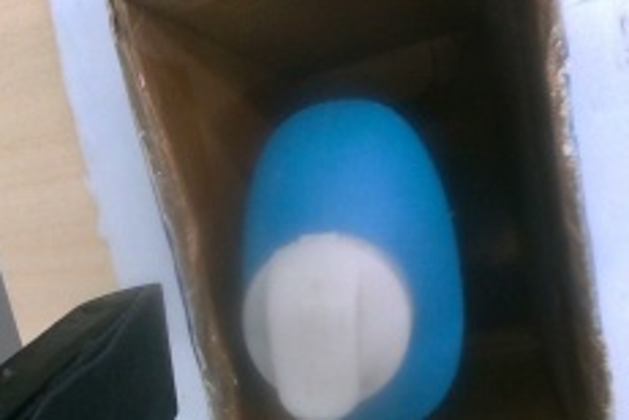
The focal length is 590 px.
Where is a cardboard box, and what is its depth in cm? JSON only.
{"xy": [265, 28], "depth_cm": 18.6}
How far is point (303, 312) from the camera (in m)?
0.10
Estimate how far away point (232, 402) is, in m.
0.15
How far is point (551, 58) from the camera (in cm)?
12.8
